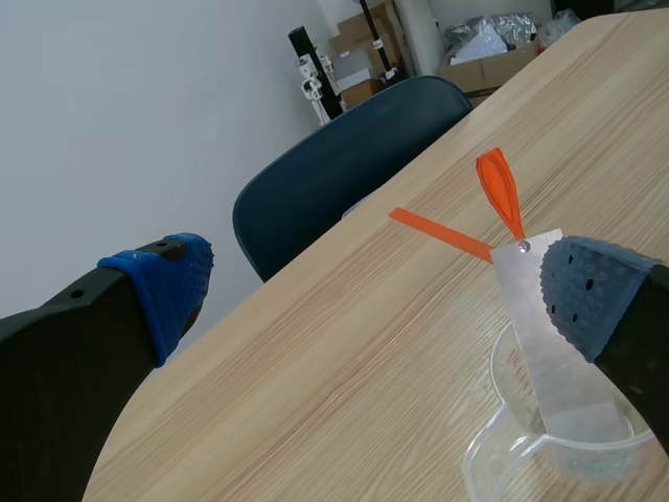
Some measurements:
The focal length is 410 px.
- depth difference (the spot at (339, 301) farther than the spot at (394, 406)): 0.124 m
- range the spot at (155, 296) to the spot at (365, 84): 2.430 m
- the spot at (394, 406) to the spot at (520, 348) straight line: 0.135 m
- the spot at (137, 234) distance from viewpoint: 1.019 m
